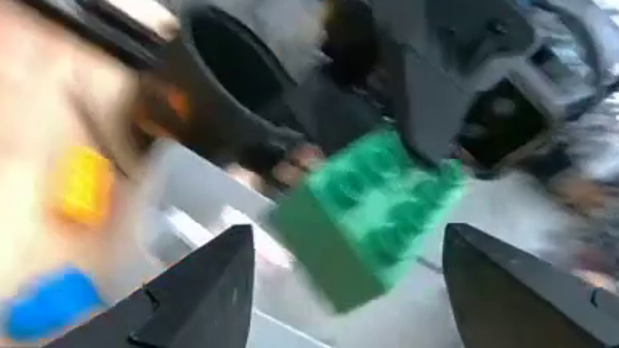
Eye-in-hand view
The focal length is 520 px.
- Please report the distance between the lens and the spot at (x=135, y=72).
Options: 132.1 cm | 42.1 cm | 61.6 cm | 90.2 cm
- 61.6 cm
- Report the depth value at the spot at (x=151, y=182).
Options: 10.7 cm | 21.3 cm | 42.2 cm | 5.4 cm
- 42.2 cm
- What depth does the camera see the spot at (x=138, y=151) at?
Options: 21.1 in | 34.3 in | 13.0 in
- 21.1 in
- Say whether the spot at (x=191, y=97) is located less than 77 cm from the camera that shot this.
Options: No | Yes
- Yes
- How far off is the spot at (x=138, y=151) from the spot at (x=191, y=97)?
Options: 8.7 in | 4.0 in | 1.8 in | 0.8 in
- 4.0 in
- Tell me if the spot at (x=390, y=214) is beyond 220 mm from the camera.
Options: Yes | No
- No
